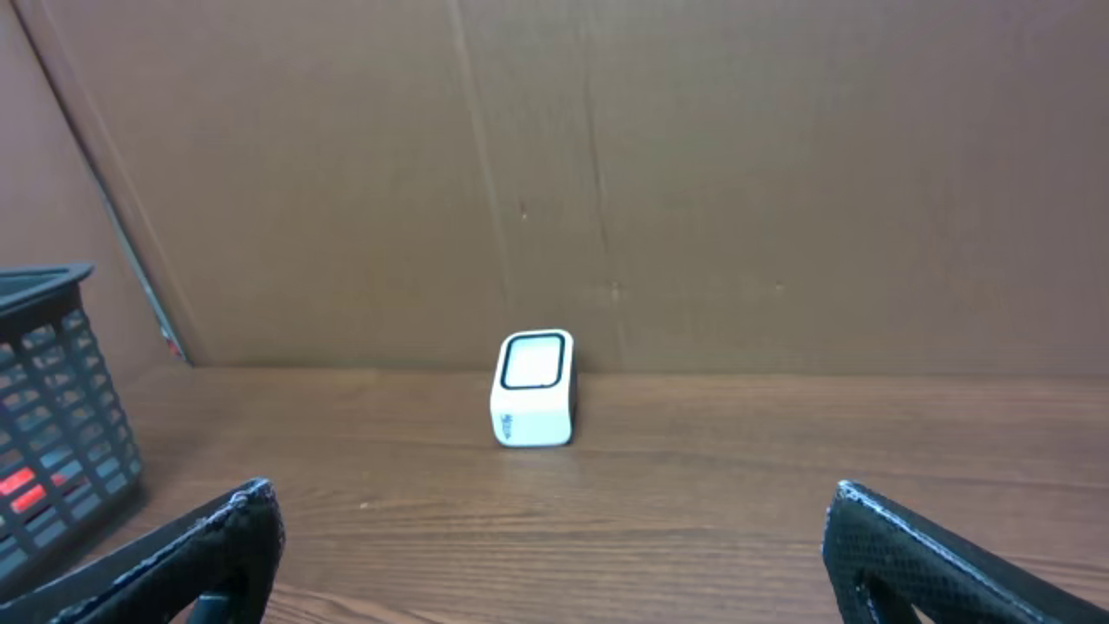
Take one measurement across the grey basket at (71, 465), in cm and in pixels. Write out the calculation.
Actual span ≈ 28.5 cm
Opposite edges: (71, 266), (71, 543)
Apparent span = 543 - 266 = 277 px
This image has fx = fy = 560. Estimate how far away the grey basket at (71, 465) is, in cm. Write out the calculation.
Distance = focal length × actual span / apparent span = 560 × 28.5 / 277 = 57.6 cm
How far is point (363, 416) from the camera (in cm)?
76.1
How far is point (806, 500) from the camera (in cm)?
50.3
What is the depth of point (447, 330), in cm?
82.0
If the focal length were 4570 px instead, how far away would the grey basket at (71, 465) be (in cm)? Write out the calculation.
Distance = focal length × actual span / apparent span = 4570 × 28.5 / 277 = 470.2 cm
